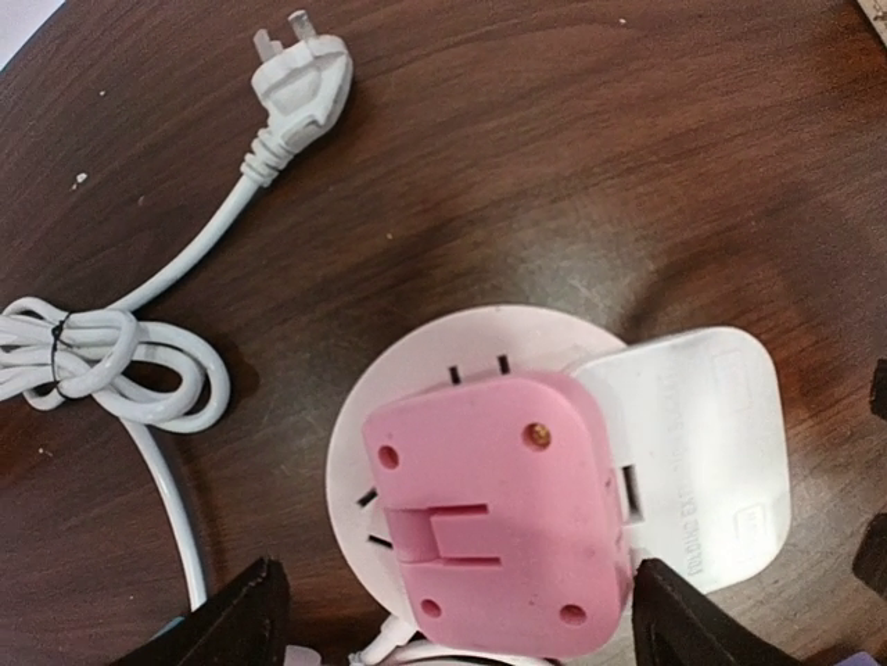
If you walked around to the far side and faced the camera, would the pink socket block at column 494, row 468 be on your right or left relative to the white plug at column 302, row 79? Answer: left
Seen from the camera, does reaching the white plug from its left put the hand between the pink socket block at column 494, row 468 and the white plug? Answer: no
